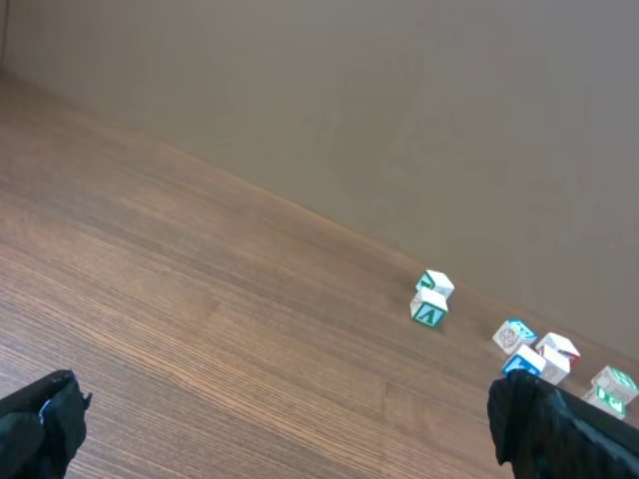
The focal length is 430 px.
Suppose a fan blew on the cream cube at (x=430, y=301) from the side that faces away from the centre of the picture. Which way would it get pushed, left or right?
=> Left
To drag the pale cube at (x=525, y=359) away from the centre of the photo, which way should it be pulled, right or left?
=> Right
